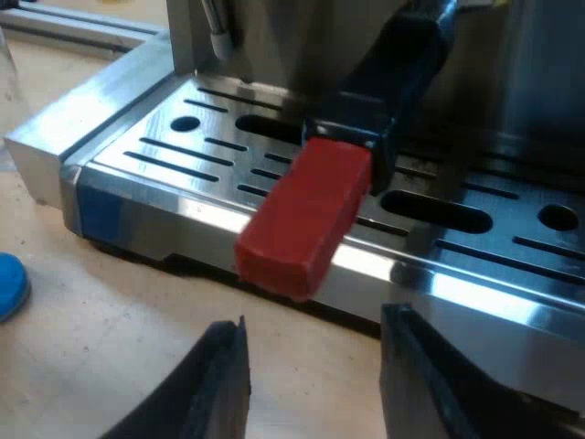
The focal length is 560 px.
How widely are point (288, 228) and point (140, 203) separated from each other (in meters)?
0.192

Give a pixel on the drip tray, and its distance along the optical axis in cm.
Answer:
[164, 151], 33.3 cm

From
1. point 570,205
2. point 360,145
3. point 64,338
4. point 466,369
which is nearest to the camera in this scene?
point 466,369

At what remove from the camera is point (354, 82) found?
17.9 centimetres

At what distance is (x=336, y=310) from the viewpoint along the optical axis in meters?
0.309

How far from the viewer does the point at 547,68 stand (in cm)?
29.5

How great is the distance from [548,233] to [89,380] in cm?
24.0

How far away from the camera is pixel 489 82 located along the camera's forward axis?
0.312 m

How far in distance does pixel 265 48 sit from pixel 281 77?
2.1 cm

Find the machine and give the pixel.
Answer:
(274, 55)

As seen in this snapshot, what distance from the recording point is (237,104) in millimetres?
367

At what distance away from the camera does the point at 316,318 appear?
0.309m

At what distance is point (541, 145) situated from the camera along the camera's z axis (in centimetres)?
31.8

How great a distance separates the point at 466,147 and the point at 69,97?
27.1 centimetres

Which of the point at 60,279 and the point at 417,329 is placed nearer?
the point at 417,329

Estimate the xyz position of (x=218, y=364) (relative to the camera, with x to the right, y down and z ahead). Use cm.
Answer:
(-1.5, 2.6, 10.6)

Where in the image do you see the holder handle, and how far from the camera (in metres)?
[306,215], 0.141 metres

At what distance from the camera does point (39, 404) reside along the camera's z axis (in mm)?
280

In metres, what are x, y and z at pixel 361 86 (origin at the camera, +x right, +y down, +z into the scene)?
(0.019, -0.045, 0.177)

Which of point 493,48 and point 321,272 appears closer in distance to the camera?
point 321,272
